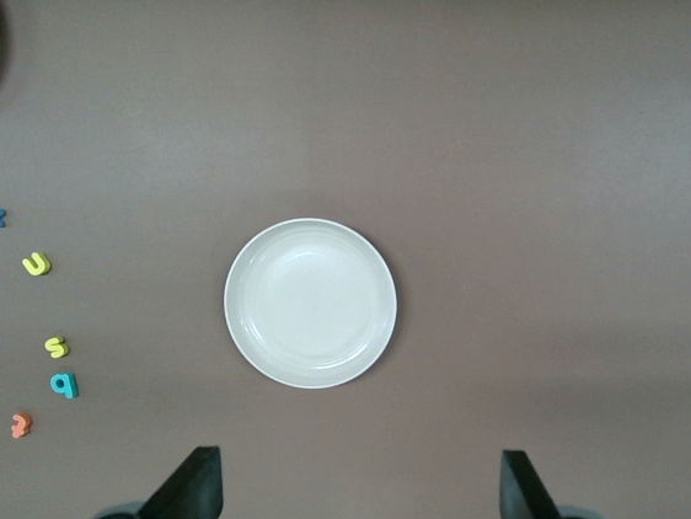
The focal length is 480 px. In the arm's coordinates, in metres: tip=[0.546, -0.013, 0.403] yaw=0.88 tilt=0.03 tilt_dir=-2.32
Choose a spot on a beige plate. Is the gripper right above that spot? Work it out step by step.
Beige plate: pixel (310, 303)
Where the gripper would land: (395, 300)
Error right in the picture: about -0.102 m
Error up in the picture: about -0.004 m
Picture right, in the arm's axes = (cos(yaw), sin(yaw)) = (cos(0.88), sin(0.88)) = (0.637, 0.771)
Picture up, in the arm's axes = (-sin(yaw), cos(yaw)) = (-0.771, 0.637)
Move = error right * picture right + error up * picture up = -0.102 * (0.637, 0.771) + (-0.004) * (-0.771, 0.637) = (-0.062, -0.081) m
New position = tip + move = (0.546, -0.013) + (-0.062, -0.081) = (0.484, -0.094) m
Distance to move = sqrt((-0.062)^2 + (-0.081)^2) = 0.102 m
Lined up (within 0.02 m)? 0.102 >= 0.02, so no
